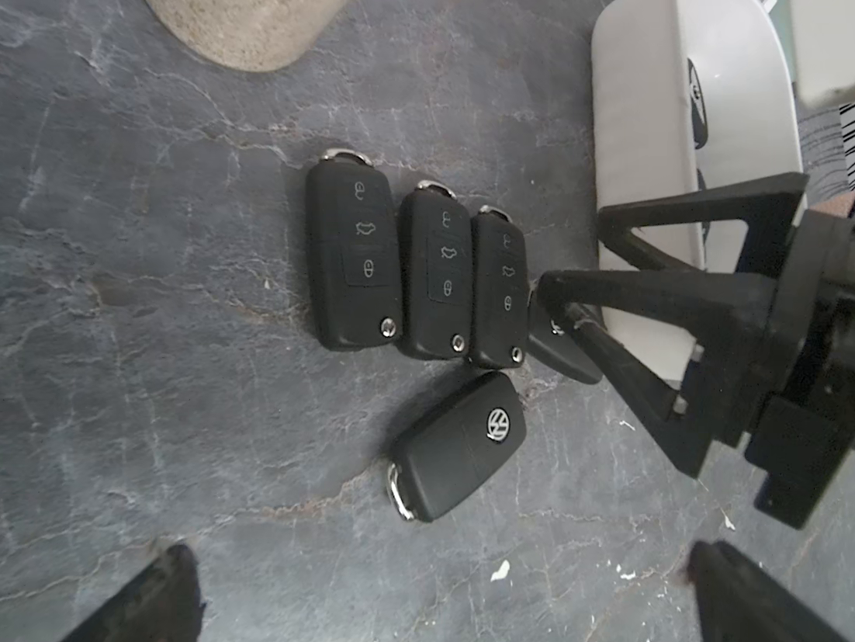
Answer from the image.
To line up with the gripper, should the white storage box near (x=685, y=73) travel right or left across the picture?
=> Left.
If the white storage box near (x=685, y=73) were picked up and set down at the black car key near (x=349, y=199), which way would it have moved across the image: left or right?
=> Left.
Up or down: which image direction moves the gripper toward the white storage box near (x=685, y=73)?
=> Up.
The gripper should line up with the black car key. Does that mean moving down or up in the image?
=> Up.
